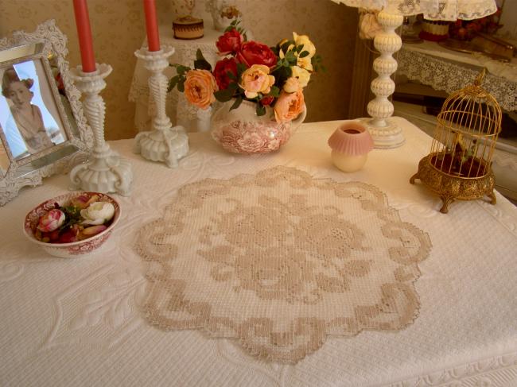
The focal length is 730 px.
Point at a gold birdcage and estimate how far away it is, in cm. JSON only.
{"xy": [464, 147], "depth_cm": 126.1}
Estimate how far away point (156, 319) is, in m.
1.035
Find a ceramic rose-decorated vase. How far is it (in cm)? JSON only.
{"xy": [250, 129], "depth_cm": 132.7}
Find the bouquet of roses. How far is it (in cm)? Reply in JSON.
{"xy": [252, 74], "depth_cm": 123.4}
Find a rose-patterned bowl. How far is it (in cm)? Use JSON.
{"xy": [72, 245], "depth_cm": 109.9}
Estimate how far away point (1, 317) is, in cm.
103.5
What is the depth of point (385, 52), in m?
1.421
